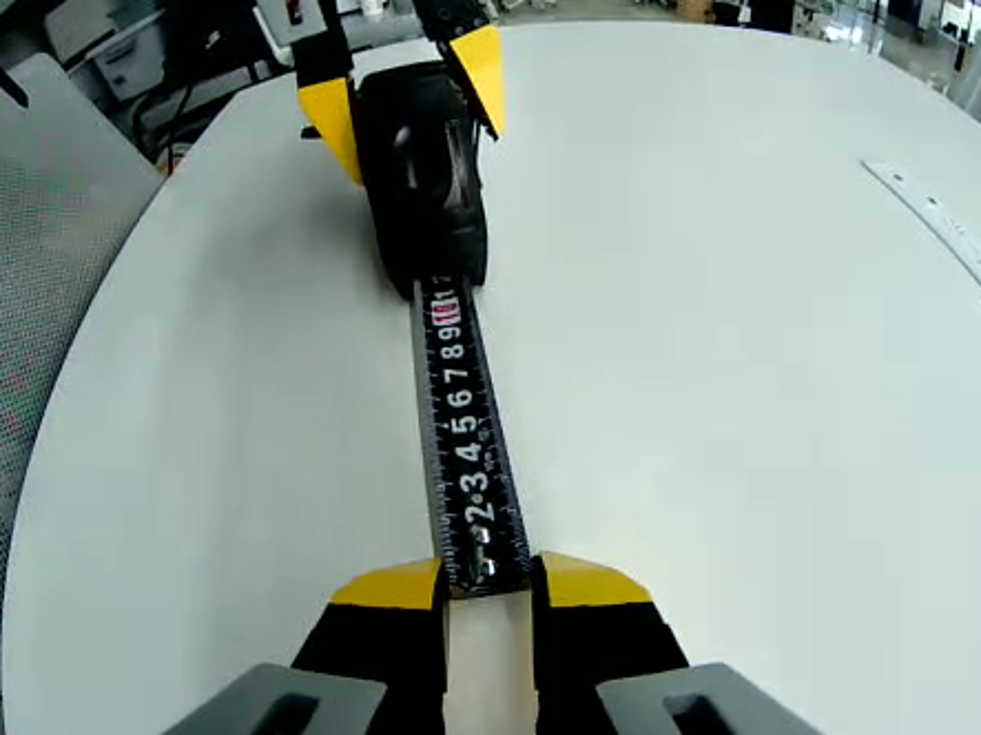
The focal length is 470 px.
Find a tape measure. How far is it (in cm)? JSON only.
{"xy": [481, 539], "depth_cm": 11.5}
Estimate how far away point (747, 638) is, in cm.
9.7
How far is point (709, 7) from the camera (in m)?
3.01
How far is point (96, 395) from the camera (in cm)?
18.8
